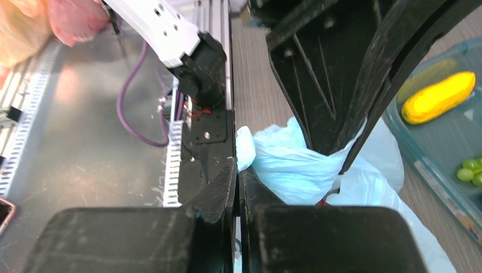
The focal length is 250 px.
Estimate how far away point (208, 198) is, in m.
0.088
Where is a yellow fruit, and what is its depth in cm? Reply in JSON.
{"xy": [444, 95], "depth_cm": 38.3}
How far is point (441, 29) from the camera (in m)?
0.100
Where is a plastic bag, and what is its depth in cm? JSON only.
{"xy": [79, 16], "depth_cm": 58.4}
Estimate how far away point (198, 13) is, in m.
0.625
